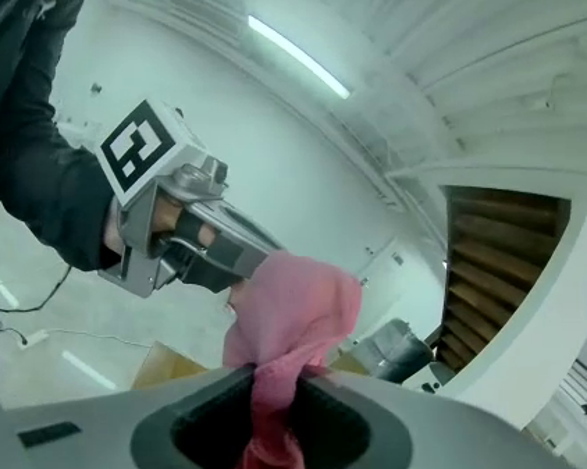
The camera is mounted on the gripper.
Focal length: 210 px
1. 3 m — is the surface at [394, 301] closer than that to the camera?
Nope.
2. Let me know the depth of the surface at [194, 116]. Answer in m.
2.79
3. Which is farther out, the surface at [441, 384] or the surface at [170, 245]?
surface at [441, 384]
4. Where along the depth axis is the surface at [328, 241], counting from the camera in m?
3.48
5. Can you tell how far the surface at [319, 82] is from the camera in m?
2.49
6. distance the surface at [170, 245] and the surface at [441, 384]
Answer in m.
2.08
7. I'd like the distance from the camera to the surface at [163, 142]. Answer in m.
0.13
